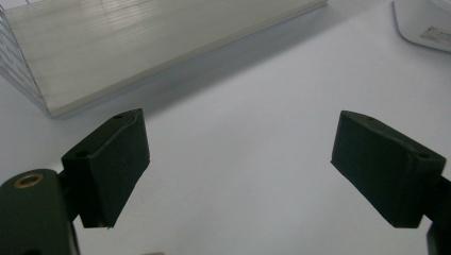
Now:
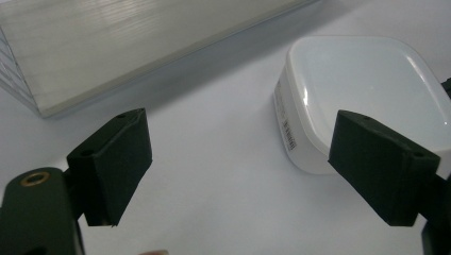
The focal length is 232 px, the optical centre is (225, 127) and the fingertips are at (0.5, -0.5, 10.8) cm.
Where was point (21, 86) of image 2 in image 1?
[32, 87]
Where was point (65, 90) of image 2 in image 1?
[73, 92]
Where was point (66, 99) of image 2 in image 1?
[74, 100]
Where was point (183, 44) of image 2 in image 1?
[186, 49]
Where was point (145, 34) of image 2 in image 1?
[150, 39]
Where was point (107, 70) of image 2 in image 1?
[114, 73]
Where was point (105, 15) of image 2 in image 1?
[112, 20]
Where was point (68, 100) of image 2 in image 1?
[76, 101]
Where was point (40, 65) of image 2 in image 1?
[50, 67]
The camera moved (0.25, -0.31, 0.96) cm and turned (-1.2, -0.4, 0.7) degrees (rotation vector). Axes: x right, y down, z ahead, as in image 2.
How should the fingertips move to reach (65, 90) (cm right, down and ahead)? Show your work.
Match in image 1: (73, 92)
Lens distortion: small
Without the rotation = (73, 92) rotated by (1.2, 0.4, -0.7) degrees = (74, 89)
Disparity in x = 74 - 65 = 9 px, too small to triangulate
Depth by eye: about 21.0 cm
Right of the camera: about -14.7 cm
Down from the camera: about -3.4 cm
From the fingertips = (right, down, depth) - fingertips = (-14.7, -3.4, 21.0) - (0.5, -0.5, 10.8) = (-15.2, -2.9, 10.2) cm
If I closed now, would that point be between the fingertips? no
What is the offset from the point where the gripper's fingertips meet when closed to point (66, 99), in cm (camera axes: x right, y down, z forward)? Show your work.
Match in image 1: (74, 100)
Lens distortion: small
Without the rotation = (74, 100) rotated by (1.2, 0.4, -0.7) degrees = (76, 97)
Disparity in x = 76 - 66 = 10 px
Pixels from centre = 76 - 225 = -149 px
Depth = (focal length * move right - pixels from centre * move ahead) / disparity = (232 * 0.25 - (-149) * 0.96) / 10 = (58 - (-143.04)) / 10 = 201.04 / 10 = 20.1 cm
Right of the camera: about -14.0 cm
Down from the camera: about -2.5 cm
From the fingertips = (right, down, depth) - fingertips = (-14.0, -2.5, 20.1) - (0.5, -0.5, 10.8) = (-14.5, -2.0, 9.3) cm
If I closed now, would that point be between the fingertips? no
